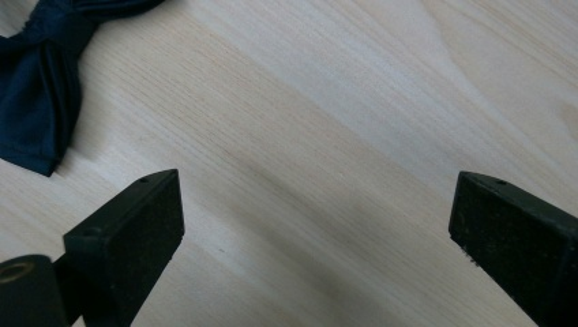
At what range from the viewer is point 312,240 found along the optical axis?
130 mm

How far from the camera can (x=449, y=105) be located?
131 mm

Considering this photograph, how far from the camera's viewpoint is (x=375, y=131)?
0.427ft

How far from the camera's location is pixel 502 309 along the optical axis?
0.129m

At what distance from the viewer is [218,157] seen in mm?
129

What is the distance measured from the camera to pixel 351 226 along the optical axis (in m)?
0.130

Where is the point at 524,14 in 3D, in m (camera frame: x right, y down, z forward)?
(0.105, -0.067, 0.132)

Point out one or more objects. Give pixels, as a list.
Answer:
- bow tie (41, 102)

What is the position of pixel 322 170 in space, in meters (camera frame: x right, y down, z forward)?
(0.015, 0.003, 0.130)

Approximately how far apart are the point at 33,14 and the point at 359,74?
0.132 meters

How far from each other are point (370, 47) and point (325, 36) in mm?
21

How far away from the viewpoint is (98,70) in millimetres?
130

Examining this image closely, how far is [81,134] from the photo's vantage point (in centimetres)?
12.9

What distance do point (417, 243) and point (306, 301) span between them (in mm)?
55

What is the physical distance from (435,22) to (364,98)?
0.047 metres
